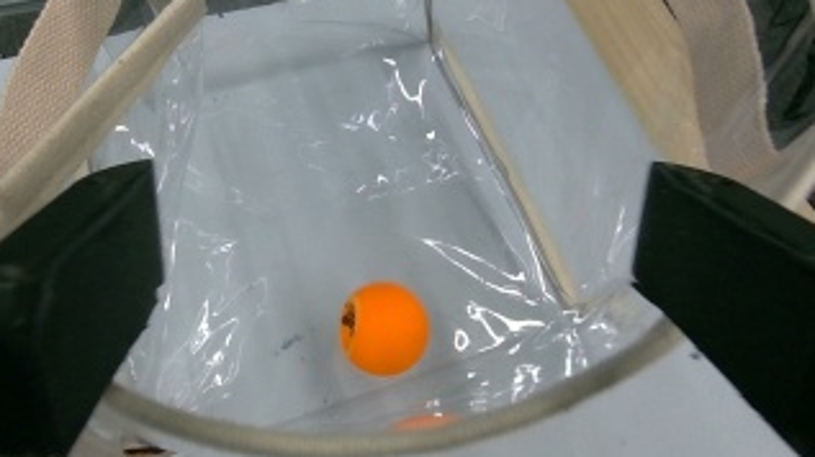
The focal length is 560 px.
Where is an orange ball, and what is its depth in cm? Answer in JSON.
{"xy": [384, 314], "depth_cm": 26.8}
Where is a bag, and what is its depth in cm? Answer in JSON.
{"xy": [402, 121], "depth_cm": 35.6}
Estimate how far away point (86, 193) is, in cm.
8.0
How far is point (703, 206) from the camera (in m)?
0.08
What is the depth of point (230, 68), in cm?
36.4
